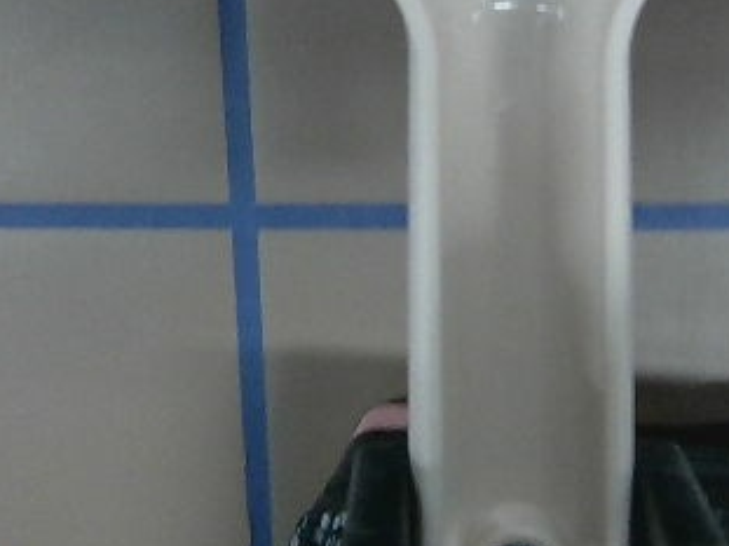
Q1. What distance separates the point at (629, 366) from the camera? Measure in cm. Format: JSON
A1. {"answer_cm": 14.7}

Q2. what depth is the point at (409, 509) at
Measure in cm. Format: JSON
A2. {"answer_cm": 14.6}

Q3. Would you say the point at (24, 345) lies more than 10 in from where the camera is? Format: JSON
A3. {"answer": true}

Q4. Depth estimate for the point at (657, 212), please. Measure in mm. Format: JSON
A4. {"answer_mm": 388}

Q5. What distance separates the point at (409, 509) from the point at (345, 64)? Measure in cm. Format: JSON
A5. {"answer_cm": 26.2}

